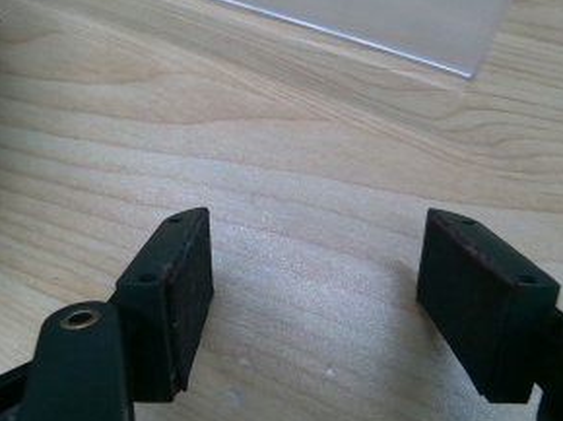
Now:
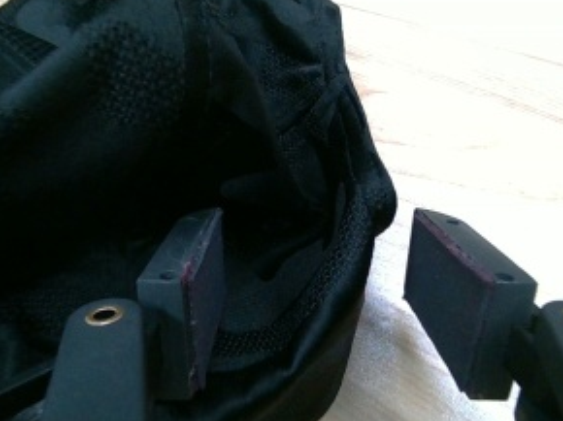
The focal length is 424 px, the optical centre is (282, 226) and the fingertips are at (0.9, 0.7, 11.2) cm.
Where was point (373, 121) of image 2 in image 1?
[40, 59]
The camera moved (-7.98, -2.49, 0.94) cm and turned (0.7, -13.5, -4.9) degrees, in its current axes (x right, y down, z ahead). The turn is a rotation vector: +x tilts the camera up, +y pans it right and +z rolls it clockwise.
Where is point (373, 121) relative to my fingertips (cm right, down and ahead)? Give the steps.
Match in image 1: (40, 59)
Lens distortion: small
With the camera's turn undone = (40, 59) rotated by (-0.7, 13.5, 4.9) degrees = (172, 66)
Shift in x = 172 - 373 = -201 px
Pixels from centre = 172 - 282 = -110 px
Depth = (focal length * move right - pixels from centre * move ahead) / shift = (424 * (-7.98) - (-110) * 0.94) / (-201) = (-3383.52 - (-103.4)) / (-201) = -3280.12 / (-201) = 16.3 cm
Right of the camera = (x - centre x) * depth / focal length = (373 - 282) * 16.3 / 424 = 3.5 cm
Down from the camera = (y - centre y) * depth / focal length = (121 - 226) * 16.3 / 424 = -4.0 cm
From the fingertips = (right, down, depth) - fingertips = (3.5, -4.0, 16.3) - (0.9, 0.7, 11.2) = (2.6, -4.7, 5.1) cm
Between the fingers? no
